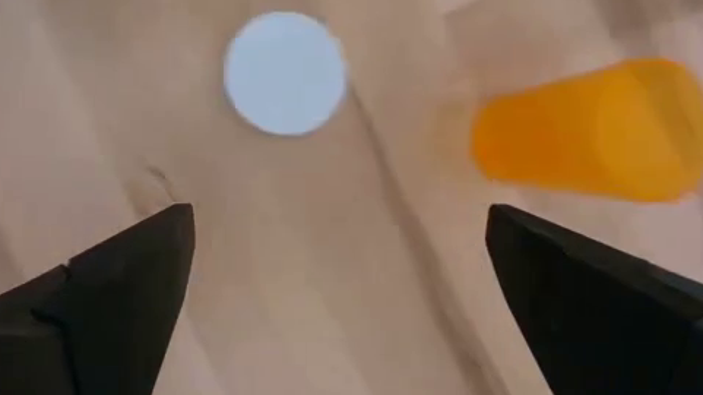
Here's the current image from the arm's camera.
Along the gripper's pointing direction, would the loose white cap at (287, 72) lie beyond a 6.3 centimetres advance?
Yes
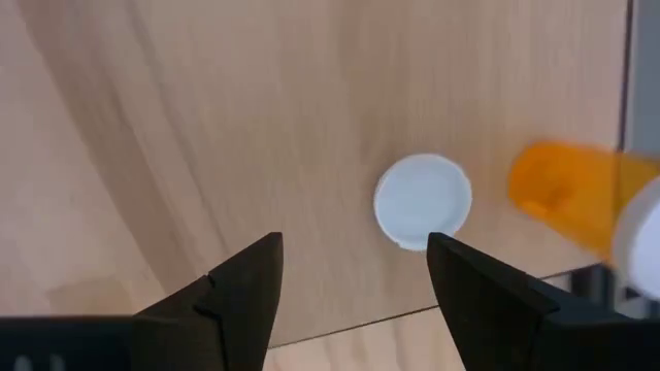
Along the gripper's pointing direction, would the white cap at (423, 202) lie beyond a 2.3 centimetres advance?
Yes
